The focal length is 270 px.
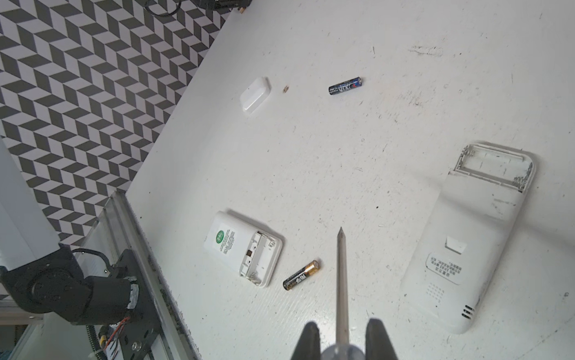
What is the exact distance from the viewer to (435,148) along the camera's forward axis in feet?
0.747

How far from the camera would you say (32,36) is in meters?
0.569

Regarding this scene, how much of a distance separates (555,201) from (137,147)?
77.0cm

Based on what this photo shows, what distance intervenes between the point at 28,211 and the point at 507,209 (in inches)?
21.40

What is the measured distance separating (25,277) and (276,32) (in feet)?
1.536

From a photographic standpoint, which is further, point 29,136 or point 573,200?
point 29,136

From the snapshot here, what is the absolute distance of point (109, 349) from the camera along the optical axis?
0.476 metres

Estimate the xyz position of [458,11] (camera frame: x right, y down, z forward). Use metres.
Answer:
(0.178, -0.164, 0.259)

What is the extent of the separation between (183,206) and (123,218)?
21.0cm

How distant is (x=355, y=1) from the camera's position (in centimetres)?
37.5

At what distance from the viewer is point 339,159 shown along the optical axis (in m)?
0.296

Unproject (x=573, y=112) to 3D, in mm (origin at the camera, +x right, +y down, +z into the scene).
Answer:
(208, -47, 166)

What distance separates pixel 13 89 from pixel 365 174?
65.2 cm

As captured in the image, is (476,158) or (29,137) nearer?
(476,158)

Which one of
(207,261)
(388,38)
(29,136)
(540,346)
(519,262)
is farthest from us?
(29,136)

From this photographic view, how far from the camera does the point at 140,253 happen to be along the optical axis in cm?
50.8

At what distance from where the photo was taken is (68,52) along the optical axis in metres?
0.599

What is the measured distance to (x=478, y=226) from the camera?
0.569 ft

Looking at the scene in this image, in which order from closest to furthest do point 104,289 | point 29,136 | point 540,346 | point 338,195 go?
point 540,346 → point 338,195 → point 104,289 → point 29,136

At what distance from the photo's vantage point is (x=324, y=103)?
0.344 metres

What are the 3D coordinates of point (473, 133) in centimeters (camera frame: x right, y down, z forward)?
(15.9, -3.7, 21.0)

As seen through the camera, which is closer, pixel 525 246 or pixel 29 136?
pixel 525 246

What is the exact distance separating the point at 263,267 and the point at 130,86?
0.542m
